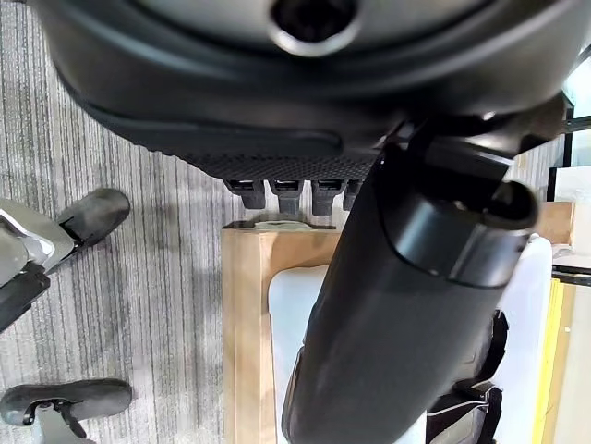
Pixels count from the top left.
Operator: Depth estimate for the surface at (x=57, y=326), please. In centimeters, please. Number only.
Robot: 47.5
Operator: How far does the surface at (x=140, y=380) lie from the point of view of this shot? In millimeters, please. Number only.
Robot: 542
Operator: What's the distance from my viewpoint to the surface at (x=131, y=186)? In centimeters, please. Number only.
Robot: 52.1
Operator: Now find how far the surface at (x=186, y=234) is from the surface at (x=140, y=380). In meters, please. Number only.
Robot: 0.293
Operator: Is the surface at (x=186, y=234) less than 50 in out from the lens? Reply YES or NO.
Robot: YES
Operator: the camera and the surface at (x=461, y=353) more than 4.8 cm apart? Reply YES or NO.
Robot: YES
